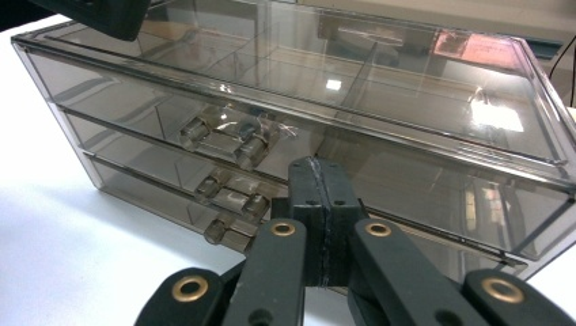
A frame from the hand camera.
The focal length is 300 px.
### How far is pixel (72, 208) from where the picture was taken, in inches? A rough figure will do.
roughly 8 in

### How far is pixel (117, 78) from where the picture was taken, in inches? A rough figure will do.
roughly 5 in

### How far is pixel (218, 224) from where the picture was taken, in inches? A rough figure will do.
roughly 6 in

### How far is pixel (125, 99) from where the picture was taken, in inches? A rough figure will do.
roughly 5 in

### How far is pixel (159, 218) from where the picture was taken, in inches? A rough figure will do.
roughly 8 in

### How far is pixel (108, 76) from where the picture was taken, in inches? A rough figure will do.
roughly 5 in

